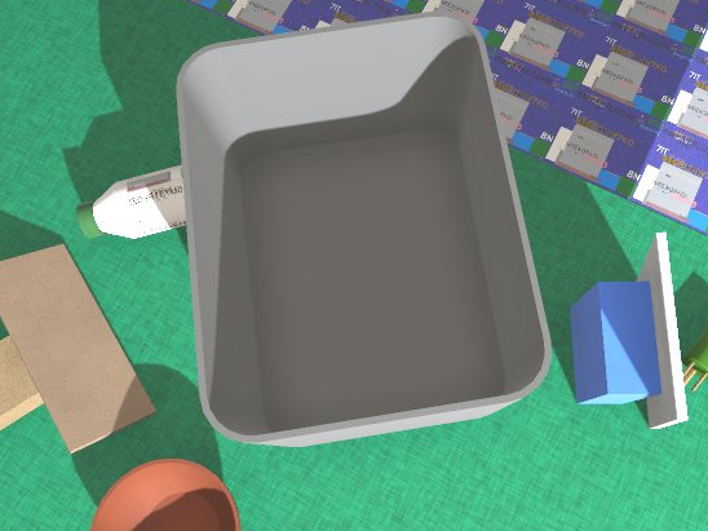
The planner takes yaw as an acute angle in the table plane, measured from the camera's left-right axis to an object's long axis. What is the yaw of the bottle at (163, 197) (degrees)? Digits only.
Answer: 15
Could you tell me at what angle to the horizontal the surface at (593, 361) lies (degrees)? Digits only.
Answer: 90
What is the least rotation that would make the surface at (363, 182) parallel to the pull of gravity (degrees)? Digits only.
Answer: 90
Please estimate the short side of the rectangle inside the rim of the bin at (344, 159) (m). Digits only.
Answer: 0.20
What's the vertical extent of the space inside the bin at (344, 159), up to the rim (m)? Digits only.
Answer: 0.17
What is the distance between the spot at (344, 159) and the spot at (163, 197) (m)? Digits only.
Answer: 0.16
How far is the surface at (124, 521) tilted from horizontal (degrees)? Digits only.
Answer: 55
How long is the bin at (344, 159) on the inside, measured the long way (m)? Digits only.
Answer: 0.26
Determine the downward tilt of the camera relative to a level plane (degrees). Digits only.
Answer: 74
